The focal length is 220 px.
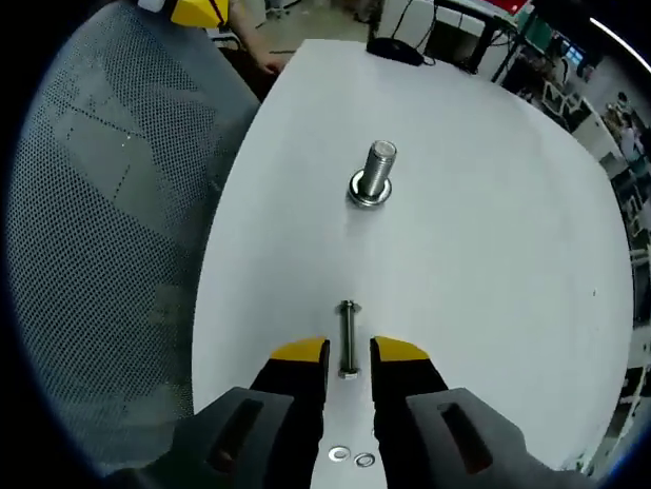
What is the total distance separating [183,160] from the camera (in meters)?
0.19

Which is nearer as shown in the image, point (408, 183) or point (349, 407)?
point (349, 407)

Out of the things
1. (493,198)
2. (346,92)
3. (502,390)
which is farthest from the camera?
(346,92)

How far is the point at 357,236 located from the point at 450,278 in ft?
0.32

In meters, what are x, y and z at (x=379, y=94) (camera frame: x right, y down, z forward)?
(0.074, -0.215, 0.259)

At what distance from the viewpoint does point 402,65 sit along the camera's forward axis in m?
0.30

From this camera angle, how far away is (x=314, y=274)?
184 millimetres

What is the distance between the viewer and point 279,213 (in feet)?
0.66

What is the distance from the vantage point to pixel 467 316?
171 millimetres

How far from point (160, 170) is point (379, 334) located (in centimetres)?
25.4

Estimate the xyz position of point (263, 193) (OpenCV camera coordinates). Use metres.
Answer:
(-0.060, -0.049, 0.207)

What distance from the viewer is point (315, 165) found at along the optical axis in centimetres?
21.7

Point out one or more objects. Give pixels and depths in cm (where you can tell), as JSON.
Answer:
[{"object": "stud", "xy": [375, 176], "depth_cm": 16.2}, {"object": "loose bolt", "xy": [349, 336], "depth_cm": 16.1}, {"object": "mesh chair", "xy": [103, 252]}]

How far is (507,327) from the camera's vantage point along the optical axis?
0.543ft

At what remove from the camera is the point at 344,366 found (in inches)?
6.14

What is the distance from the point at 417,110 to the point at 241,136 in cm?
24.1

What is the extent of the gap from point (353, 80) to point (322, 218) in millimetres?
240

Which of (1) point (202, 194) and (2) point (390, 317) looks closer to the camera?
(2) point (390, 317)
